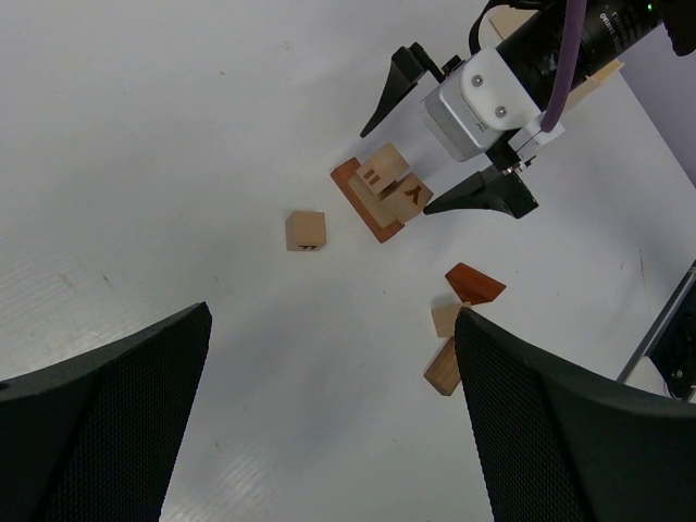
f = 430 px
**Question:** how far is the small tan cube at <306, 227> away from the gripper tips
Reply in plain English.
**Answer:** From the end effector fingertips to the small tan cube at <306, 227> it is 9.6 inches.

